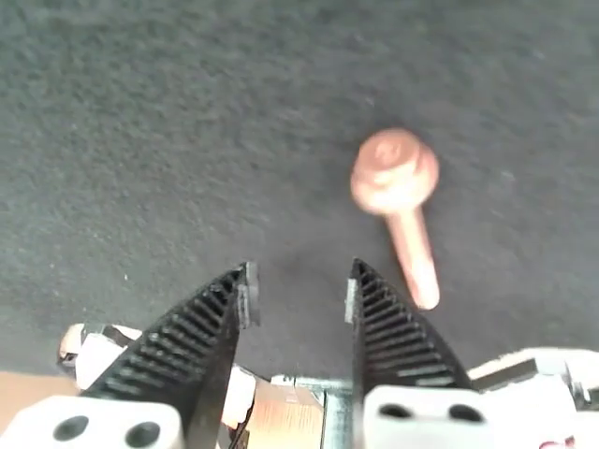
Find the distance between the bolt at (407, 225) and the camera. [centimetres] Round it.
about 12 centimetres
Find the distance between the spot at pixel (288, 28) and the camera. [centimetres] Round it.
about 9 centimetres
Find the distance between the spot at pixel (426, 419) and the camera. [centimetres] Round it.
about 8 centimetres
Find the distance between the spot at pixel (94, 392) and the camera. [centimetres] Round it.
about 8 centimetres
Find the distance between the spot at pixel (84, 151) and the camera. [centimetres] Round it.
about 13 centimetres
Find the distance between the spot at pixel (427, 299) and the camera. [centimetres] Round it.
about 14 centimetres
